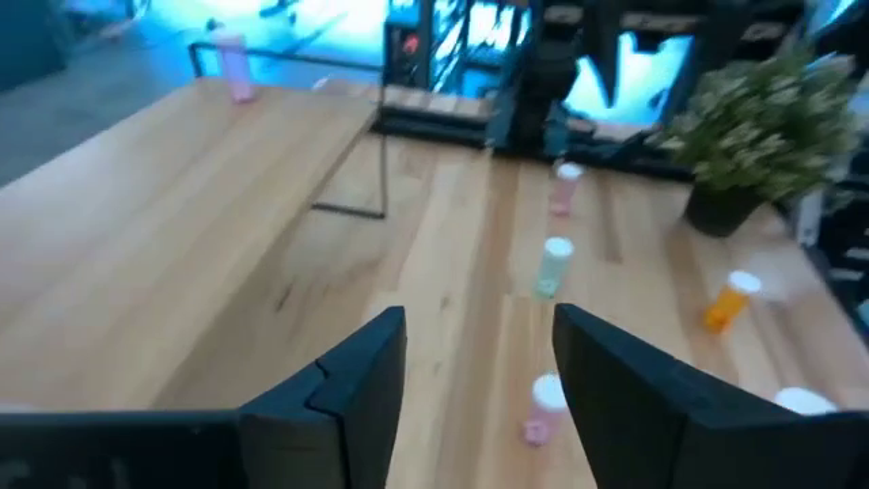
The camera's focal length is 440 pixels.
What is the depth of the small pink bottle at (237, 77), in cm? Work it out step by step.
Physical size ≈ 6.2 cm
Endpoints: (228, 32), (242, 102)
Size in pixels = √((242 − 228)² + (102 − 32)²) = 71 px
Depth = focal length × physical size ÷ size in pixels = 440 × 6.2 ÷ 71 = 38.4 cm
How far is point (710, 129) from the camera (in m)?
0.47
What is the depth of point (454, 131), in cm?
70.0
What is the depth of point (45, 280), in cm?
23.5
